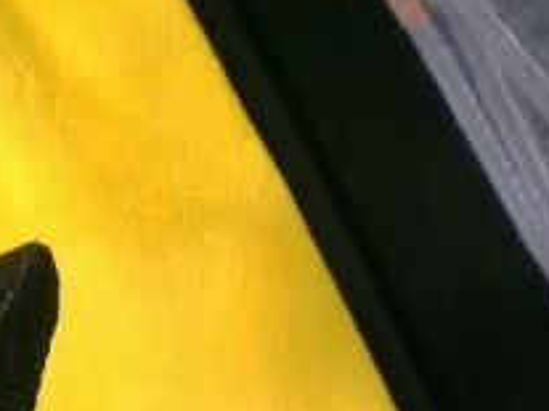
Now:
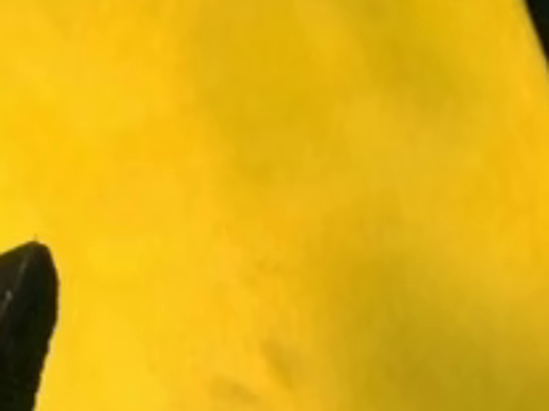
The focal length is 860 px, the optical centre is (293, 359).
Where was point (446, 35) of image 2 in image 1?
[162, 161]
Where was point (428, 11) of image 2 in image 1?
[136, 136]
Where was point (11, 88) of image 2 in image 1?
out of view
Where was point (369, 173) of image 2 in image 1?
[101, 325]
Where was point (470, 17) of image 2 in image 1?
[186, 136]
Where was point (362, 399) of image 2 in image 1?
out of view
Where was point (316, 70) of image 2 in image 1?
[20, 217]
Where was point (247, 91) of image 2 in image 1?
out of view
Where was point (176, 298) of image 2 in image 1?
out of view
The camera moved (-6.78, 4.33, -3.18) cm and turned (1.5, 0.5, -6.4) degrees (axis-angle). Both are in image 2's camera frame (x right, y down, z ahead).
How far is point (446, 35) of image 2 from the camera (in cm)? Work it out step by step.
Same point in image 1: (162, 161)
Lens distortion: small
Corrected for the turn = (162, 161) rotated by (-1.5, -0.5, 6.4) degrees = (177, 171)
Shift in x = 177 − 446 = -269 px
Pixels from centre = 177 − 293 = -116 px
Depth = (focal length × move right − pixels from centre × move ahead) / shift = (860 × (-6.78) − (-116) × (-3.18)) / (-269) = (-5830.8 − 368.88) / (-269) = -6199.68 / (-269) = 23.0 cm
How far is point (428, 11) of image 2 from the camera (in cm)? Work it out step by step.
Same point in image 1: (136, 136)
Lens distortion: small
Corrected for the turn = (136, 136) rotated by (-1.5, -0.5, 6.4) degrees = (154, 143)
Shift in x = 154 − 428 = -274 px
Pixels from centre = 154 − 293 = -139 px
Depth = (focal length × move right − pixels from centre × move ahead) / shift = (860 × (-6.78) − (-139) × (-3.18)) / (-274) = (-5830.8 − 442.02) / (-274) = -6272.82 / (-274) = 22.9 cm
